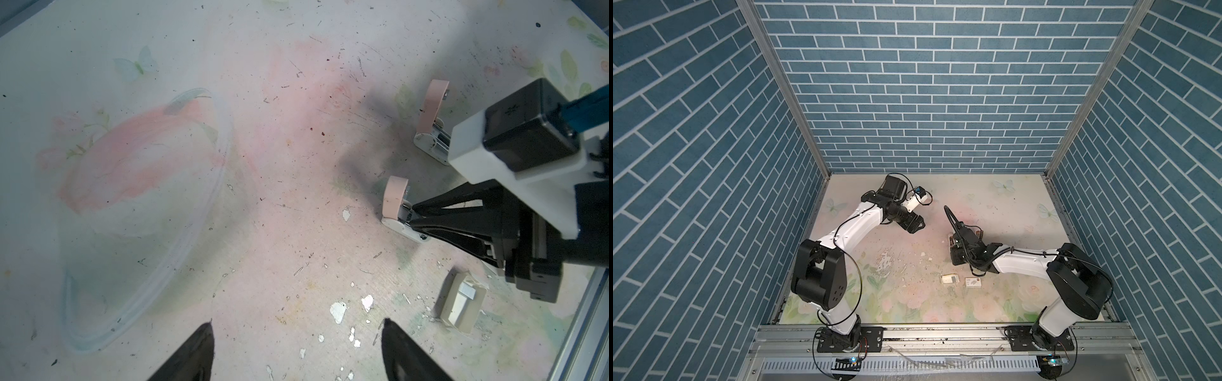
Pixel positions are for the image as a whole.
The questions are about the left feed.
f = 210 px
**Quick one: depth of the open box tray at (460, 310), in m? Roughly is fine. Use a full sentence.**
The camera sees the open box tray at (460, 310) at a depth of 0.25 m.

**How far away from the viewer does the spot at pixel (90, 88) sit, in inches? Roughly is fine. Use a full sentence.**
The camera is separated from the spot at pixel (90, 88) by 9 in.

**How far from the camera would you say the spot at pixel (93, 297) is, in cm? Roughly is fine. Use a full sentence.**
The spot at pixel (93, 297) has a depth from the camera of 20 cm.

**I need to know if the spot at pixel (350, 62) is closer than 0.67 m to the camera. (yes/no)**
Yes.

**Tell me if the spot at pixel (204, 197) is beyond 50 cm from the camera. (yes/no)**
No.

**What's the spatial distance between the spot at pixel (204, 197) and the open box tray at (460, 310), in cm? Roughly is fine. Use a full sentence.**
The vector from the spot at pixel (204, 197) to the open box tray at (460, 310) has a length of 32 cm.

